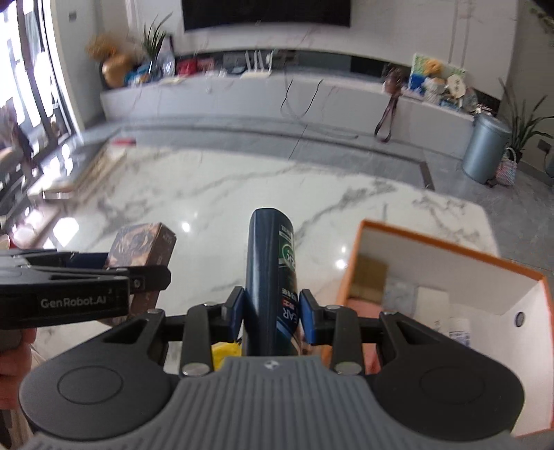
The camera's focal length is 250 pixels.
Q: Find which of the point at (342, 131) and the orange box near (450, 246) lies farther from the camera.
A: the point at (342, 131)
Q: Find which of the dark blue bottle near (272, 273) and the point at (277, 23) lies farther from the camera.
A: the point at (277, 23)
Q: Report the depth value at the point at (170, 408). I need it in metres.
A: 0.039m
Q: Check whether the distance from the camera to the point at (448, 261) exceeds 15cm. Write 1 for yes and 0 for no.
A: 1
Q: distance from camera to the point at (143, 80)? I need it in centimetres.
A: 173.0cm
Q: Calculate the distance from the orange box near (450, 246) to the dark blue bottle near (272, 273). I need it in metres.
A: 0.231m
